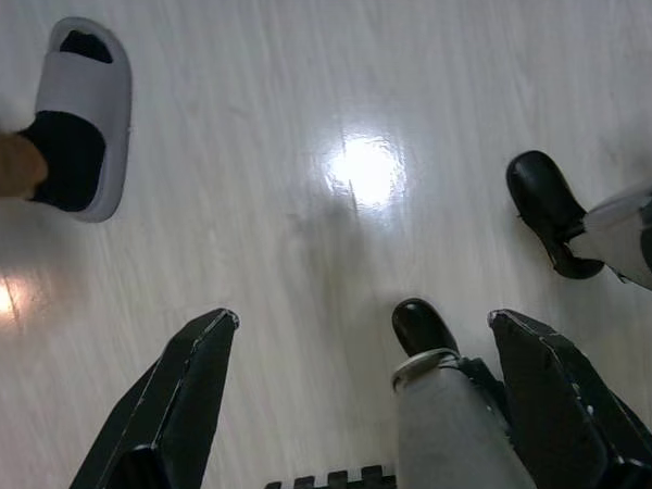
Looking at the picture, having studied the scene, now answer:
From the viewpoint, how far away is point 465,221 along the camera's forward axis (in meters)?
0.596

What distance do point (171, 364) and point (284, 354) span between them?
1.836 ft

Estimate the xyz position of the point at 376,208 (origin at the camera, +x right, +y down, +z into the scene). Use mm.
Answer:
(69, -50, 602)

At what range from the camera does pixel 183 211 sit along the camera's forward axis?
61.2cm

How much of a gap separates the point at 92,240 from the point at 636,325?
76.6 cm

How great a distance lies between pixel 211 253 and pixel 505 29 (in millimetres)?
496

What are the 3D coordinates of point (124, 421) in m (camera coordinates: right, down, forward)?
(-0.033, 0.029, 0.071)

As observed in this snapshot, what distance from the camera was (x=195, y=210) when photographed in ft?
2.007

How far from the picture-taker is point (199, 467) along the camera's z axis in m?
0.085

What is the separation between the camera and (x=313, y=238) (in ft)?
2.004

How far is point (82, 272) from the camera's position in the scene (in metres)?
0.630

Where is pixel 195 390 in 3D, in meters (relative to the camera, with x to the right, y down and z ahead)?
(-0.024, 0.027, 0.080)

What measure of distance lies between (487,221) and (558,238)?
9.0 cm

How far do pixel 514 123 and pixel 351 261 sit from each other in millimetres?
287

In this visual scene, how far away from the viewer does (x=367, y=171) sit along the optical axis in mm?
596

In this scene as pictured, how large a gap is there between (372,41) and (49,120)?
414 mm

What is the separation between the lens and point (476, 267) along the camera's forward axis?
1.971 feet

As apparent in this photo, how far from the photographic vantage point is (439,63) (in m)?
0.580
